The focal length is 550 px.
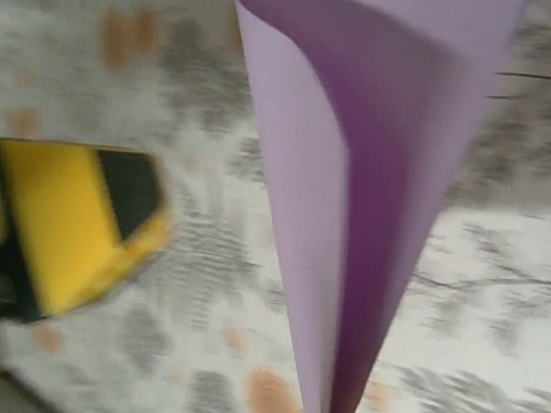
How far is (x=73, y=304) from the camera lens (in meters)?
0.171

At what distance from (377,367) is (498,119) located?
11.4 centimetres

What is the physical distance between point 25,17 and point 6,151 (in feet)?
1.187

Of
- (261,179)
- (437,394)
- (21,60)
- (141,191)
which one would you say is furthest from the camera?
(21,60)

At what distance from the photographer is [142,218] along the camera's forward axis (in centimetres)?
14.9

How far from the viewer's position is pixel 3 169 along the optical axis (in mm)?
170

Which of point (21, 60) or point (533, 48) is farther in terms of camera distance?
point (21, 60)

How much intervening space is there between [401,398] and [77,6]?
13.47 inches

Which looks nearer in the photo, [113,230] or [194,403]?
[113,230]

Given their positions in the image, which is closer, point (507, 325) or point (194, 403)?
point (507, 325)

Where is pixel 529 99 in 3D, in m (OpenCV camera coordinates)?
(0.080, -0.034, 0.167)

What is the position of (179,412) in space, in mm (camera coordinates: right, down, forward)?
(-64, 137, 362)

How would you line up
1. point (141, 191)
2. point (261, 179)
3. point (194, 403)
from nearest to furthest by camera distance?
1. point (141, 191)
2. point (261, 179)
3. point (194, 403)

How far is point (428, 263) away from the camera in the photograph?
0.661 ft

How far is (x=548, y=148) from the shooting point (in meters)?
0.164

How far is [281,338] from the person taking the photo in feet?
0.892

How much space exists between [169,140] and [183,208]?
0.135 feet

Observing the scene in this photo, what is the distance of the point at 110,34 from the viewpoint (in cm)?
36.8

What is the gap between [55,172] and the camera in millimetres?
161

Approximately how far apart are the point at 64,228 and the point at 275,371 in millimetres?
153

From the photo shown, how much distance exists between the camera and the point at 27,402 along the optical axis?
620 millimetres

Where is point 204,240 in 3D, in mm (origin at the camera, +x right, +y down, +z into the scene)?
(-40, 20, 314)

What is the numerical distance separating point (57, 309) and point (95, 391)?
0.338 m
